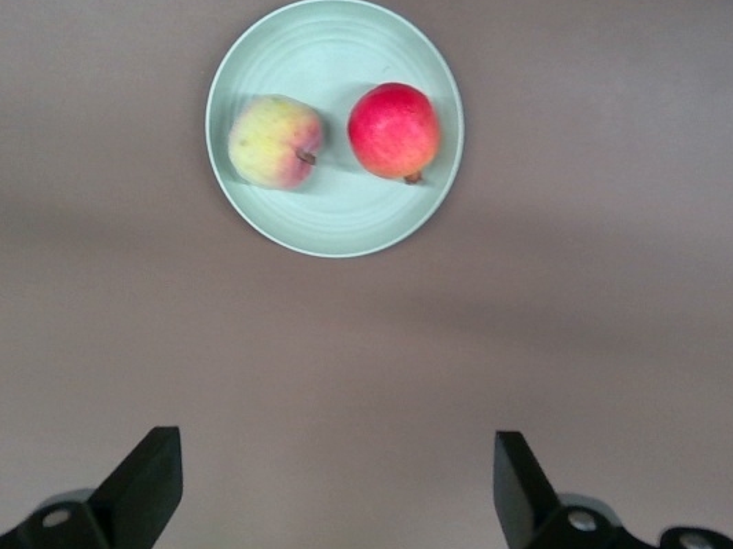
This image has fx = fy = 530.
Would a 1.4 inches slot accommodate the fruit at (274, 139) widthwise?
No
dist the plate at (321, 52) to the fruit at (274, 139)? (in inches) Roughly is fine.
It comes to 4 inches.
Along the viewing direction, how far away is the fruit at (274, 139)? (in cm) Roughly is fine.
About 43 centimetres from the camera.
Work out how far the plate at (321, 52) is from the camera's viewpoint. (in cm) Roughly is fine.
I'd estimate 47 centimetres.
